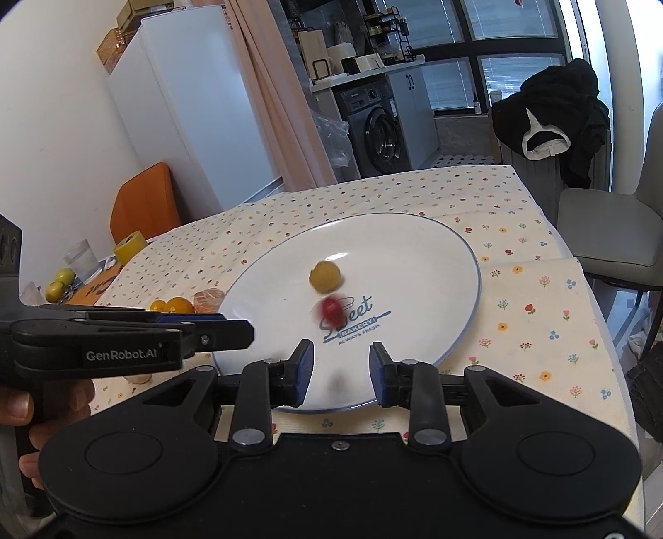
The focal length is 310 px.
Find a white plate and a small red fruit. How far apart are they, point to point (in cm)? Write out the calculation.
White plate: at (419, 253), depth ≈ 25.3 cm
Small red fruit: at (330, 309), depth ≈ 23.0 cm
Gap across the image ≈ 8.5 cm
Depth gap = 25.3 − 23.0 = 2.3 cm
Distance = √(gap across the image² + depth gap²) = √(8.5² + 2.3²) = 8.8 cm
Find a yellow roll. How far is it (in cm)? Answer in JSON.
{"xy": [129, 246], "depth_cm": 55.0}
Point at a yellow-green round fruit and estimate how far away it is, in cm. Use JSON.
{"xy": [325, 275], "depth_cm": 26.4}
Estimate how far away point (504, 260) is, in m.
0.240
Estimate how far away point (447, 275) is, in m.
0.218
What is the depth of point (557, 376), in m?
0.145
